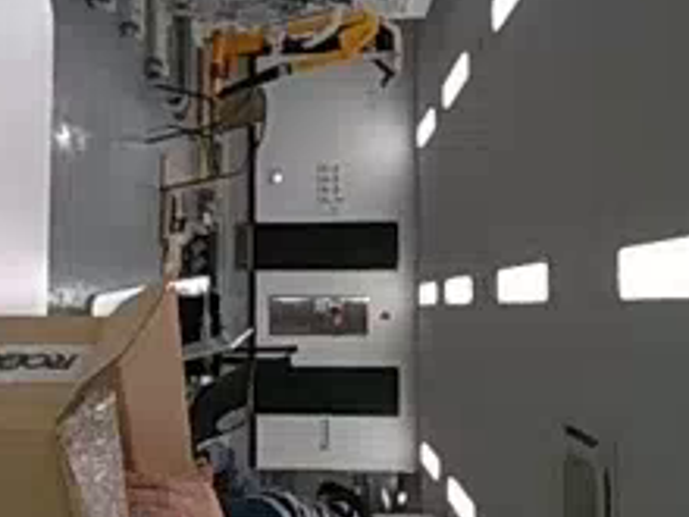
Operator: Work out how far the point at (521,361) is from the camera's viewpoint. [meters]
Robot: Estimated at 5.491 m.
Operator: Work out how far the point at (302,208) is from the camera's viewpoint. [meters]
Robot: Estimated at 8.415 m.
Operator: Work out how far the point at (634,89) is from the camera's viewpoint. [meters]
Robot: Estimated at 3.753 m.
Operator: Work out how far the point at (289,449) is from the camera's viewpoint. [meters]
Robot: Estimated at 8.730 m.
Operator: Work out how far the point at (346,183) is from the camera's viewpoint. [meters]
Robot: Estimated at 8.395 m.
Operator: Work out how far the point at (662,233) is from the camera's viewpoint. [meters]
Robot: Estimated at 3.454 m.
